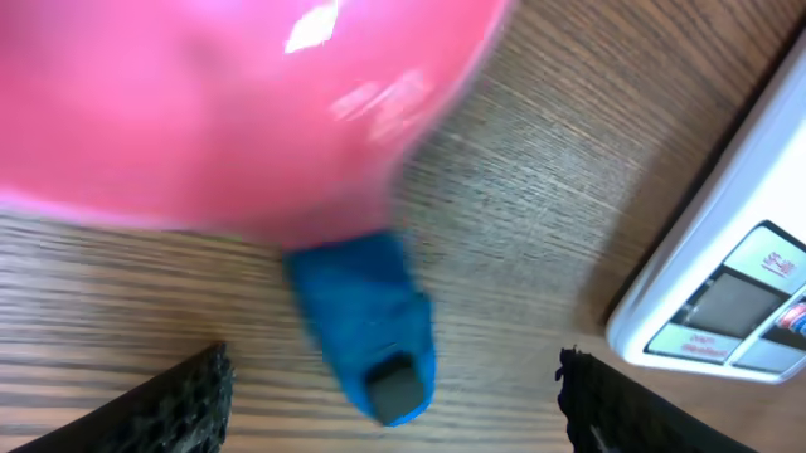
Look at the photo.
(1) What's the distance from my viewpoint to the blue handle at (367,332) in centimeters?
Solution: It's roughly 9.5 centimeters from the lens.
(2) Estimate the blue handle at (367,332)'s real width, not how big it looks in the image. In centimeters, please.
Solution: The blue handle at (367,332): about 3.0 centimeters.
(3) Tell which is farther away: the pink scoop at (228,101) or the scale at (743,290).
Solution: The scale is further.
